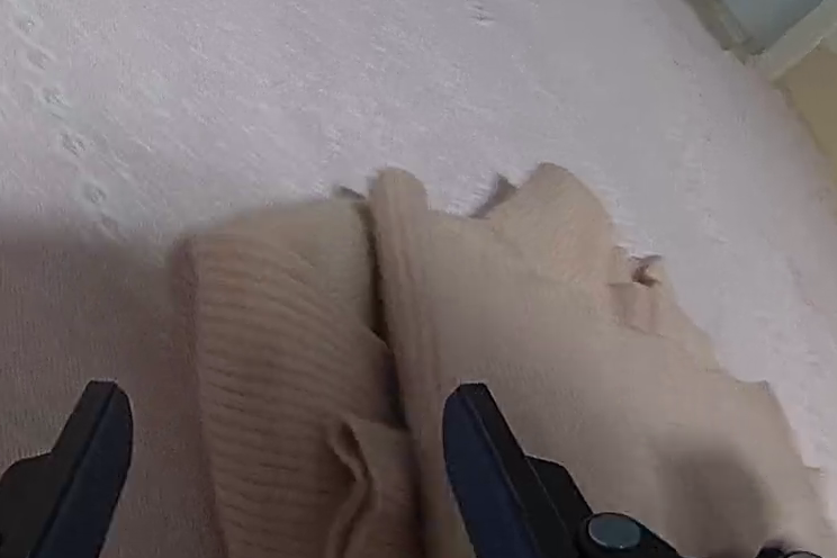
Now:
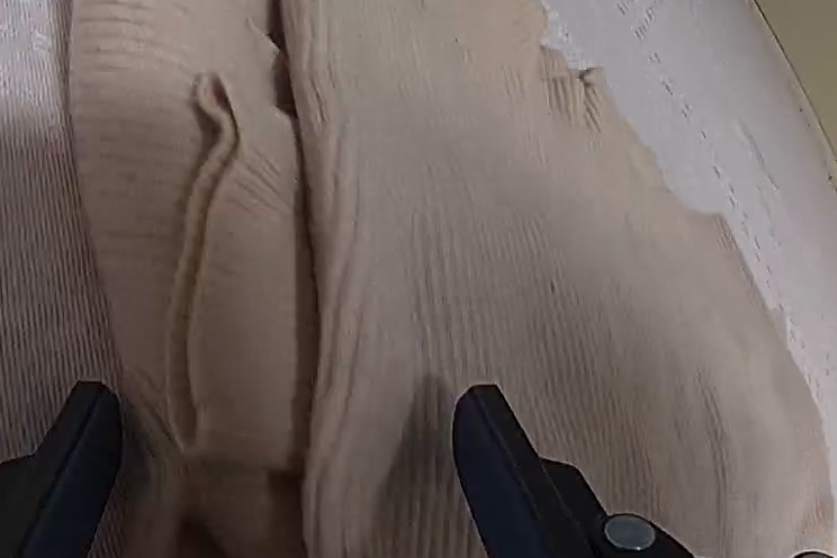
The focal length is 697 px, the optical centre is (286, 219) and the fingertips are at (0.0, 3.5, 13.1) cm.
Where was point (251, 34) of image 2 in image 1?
[357, 332]
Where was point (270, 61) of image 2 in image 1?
[377, 356]
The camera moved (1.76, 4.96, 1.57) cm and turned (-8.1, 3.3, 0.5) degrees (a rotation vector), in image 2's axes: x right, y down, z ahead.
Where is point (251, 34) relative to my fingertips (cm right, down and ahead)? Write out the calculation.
Same point in image 1: (357, 332)
Lens distortion: small
Without the rotation = (357, 332) rotated by (8.1, -3.3, -0.5) degrees = (316, 232)
Shift in y = 232 − 34 = 198 px
Pixels from centre = 232 − 219 = 13 px
Depth = (focal length × move down − pixels from centre × move ahead) ÷ shift = (697 × 4.96 − 13 × 1.57) ÷ 198 = (3457.12 − 20.41) ÷ 198 = 3436.71 ÷ 198 = 17.4 cm
Right of the camera ≈ -0.9 cm
Down from the camera ≈ -4.8 cm
Offset = (right, down, depth) − fingertips = (-0.9, -4.8, 17.4) − (0.0, 3.5, 13.1) = (-0.9, -8.3, 4.3) cm
Between the fingers? no
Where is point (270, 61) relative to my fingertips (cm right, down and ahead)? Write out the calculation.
Same point in image 1: (377, 356)
Lens distortion: small
Without the rotation = (377, 356) rotated by (8.1, -3.3, -0.5) degrees = (336, 255)
Shift in y = 255 − 61 = 194 px
Pixels from centre = 255 − 219 = 36 px
Depth = (focal length × move down − pixels from centre × move ahead) ÷ shift = (697 × 4.96 − 36 × 1.57) ÷ 194 = (3457.12 − 56.52) ÷ 194 = 3400.6 ÷ 194 = 17.5 cm
Right of the camera = (x − centre x) × depth ÷ focal length = (270 − 286) × 17.5 ÷ 697 = -0.4 cm
Down from the camera = (y − centre y) × depth ÷ focal length = (61 − 219) × 17.5 ÷ 697 = -4.0 cm
Offset = (right, down, depth) − fingertips = (-0.4, -4.0, 17.5) − (0.0, 3.5, 13.1) = (-0.4, -7.5, 4.4) cm
Between the fingers? no
